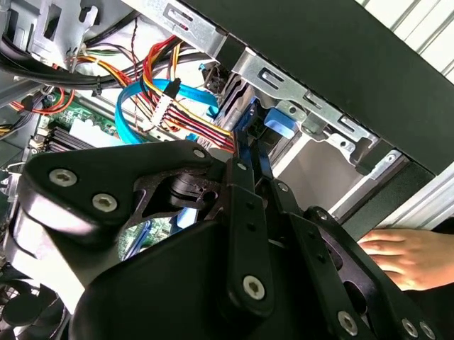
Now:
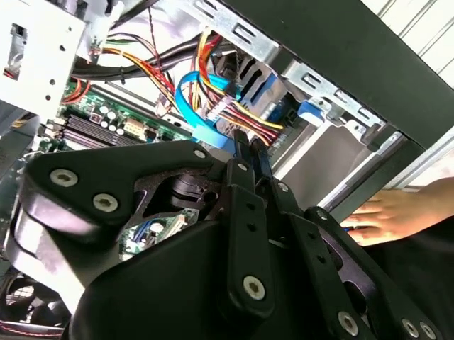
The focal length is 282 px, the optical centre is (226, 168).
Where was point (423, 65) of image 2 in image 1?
[419, 61]
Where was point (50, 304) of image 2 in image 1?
[15, 329]
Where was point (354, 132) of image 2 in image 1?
[340, 149]
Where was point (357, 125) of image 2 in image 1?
[343, 141]
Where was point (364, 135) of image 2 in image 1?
[353, 154]
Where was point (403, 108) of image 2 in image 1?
[397, 117]
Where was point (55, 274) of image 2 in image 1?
on the gripper
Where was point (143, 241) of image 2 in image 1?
hidden
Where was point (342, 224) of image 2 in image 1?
hidden
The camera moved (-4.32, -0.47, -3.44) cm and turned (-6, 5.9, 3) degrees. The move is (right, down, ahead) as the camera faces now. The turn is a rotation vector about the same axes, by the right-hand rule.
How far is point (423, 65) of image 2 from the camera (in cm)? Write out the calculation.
Same point in image 1: (419, 61)
Lens distortion: small
Without the rotation = (419, 61) rotated by (6, -5.9, -3) degrees = (380, 24)
Parallax in x = 380 - 423 = -43 px
Pixels from centre = 380 - 226 = 154 px
Depth = (focal length × move right - pixels from centre × move ahead) / parallax = (282 × (-4.32) - 154 × (-3.44)) / (-43) = (-1218.24 - (-529.76)) / (-43) = -688.48 / (-43) = 16.0 cm
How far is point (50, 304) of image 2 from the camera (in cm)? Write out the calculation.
Same point in image 1: (15, 329)
Lens distortion: small
Without the rotation = (15, 329) rotated by (6, -5.9, -3) degrees = (-12, 315)
Parallax in x = -12 - 50 = -62 px
Pixels from centre = -12 - 226 = -238 px
Depth = (focal length × move right - pixels from centre × move ahead) / parallax = (282 × (-4.32) - (-238) × (-3.44)) / (-62) = (-1218.24 - 818.72) / (-62) = -2036.96 / (-62) = 32.9 cm
